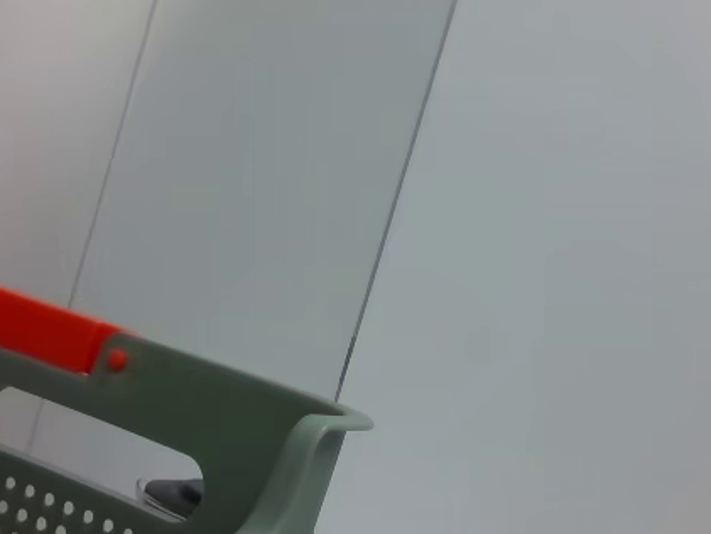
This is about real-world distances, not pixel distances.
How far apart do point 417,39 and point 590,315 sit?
0.885ft

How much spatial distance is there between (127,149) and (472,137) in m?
0.38

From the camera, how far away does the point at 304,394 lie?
0.37m

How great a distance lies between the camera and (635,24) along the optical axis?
2.798ft

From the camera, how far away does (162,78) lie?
1.960ft

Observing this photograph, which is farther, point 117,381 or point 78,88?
point 78,88

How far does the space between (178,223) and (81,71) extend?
0.13 metres

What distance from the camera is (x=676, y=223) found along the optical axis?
823 mm

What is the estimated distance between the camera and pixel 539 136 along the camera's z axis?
2.850 ft

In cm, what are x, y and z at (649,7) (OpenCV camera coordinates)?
(23.3, -20.6, 85.1)

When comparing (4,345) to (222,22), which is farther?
(222,22)

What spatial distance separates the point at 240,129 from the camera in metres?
0.68

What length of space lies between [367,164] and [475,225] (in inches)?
4.16

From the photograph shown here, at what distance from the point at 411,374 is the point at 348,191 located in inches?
6.57

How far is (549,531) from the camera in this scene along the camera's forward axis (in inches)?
32.58

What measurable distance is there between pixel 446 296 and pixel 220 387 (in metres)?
0.51

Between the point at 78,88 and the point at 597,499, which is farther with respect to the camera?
the point at 597,499

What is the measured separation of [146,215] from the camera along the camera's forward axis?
2.013 feet

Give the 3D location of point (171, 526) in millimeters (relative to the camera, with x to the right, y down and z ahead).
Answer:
(-69, 98, 382)

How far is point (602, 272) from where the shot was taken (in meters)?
0.84

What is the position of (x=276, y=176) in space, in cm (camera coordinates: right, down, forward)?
(-5.7, -6.5, 73.8)

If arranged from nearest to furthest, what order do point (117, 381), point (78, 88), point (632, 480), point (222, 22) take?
point (117, 381) < point (78, 88) < point (222, 22) < point (632, 480)

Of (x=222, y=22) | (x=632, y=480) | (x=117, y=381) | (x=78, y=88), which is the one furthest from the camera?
(x=632, y=480)
